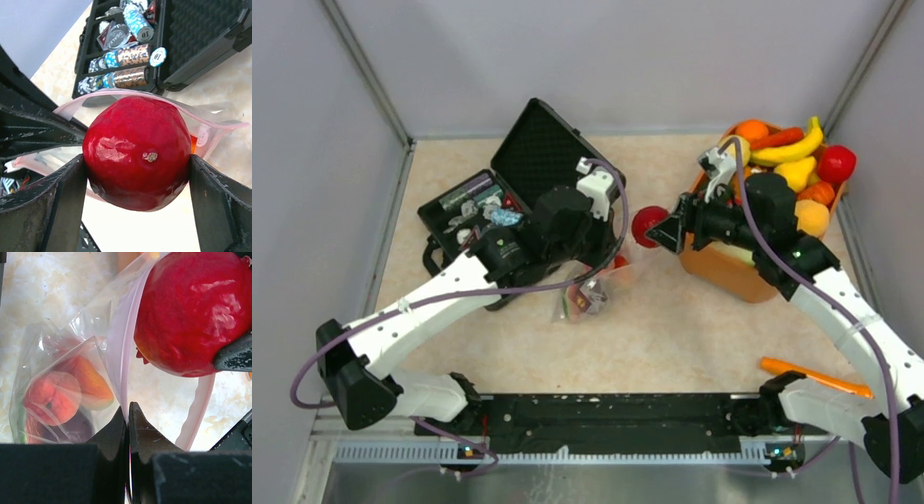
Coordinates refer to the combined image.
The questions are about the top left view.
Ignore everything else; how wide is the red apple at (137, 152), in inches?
Just about 2.4 inches.

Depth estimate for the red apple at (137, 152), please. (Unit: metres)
Close to 0.119 metres.

